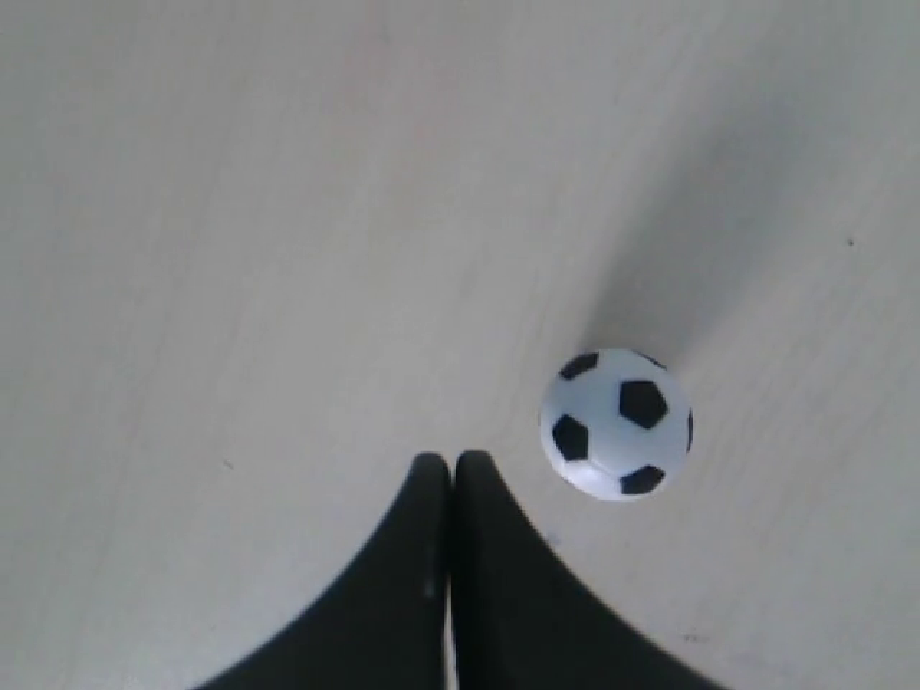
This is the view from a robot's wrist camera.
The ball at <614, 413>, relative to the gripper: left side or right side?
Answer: Right
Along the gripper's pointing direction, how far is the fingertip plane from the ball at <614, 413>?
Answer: 3 cm
